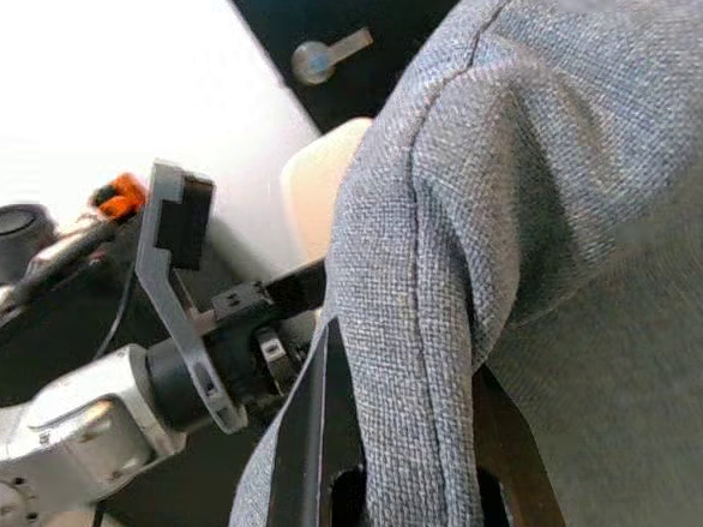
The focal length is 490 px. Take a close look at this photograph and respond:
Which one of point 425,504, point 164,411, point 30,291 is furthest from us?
point 30,291

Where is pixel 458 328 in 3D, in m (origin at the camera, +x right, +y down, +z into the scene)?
(0.015, 0.009, 0.068)

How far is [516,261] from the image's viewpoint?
2.93 inches

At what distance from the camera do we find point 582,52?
0.081 meters

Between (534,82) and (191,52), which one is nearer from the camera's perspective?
(534,82)

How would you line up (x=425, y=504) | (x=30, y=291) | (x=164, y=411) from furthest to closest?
1. (x=30, y=291)
2. (x=164, y=411)
3. (x=425, y=504)

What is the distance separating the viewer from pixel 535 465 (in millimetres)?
66

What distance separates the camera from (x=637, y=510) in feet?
0.359

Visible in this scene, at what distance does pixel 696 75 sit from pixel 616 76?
0.035ft

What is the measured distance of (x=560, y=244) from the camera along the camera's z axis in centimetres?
7.9

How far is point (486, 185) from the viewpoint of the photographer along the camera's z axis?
7.0 centimetres

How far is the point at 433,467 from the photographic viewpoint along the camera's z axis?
62 millimetres

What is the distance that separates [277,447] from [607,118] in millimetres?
71

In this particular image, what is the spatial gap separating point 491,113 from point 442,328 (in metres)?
0.033

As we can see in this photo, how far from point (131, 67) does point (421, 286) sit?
95.6 centimetres

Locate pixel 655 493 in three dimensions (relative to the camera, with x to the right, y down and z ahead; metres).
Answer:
(0.068, 0.051, 0.109)

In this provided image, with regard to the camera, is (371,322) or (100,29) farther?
(100,29)

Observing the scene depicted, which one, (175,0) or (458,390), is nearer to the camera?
(458,390)

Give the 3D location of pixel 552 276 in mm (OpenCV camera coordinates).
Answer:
(34, 2, 82)

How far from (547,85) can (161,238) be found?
160 millimetres

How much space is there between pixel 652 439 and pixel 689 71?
0.077m

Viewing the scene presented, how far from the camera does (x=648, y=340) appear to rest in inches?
3.96

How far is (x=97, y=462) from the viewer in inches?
9.06
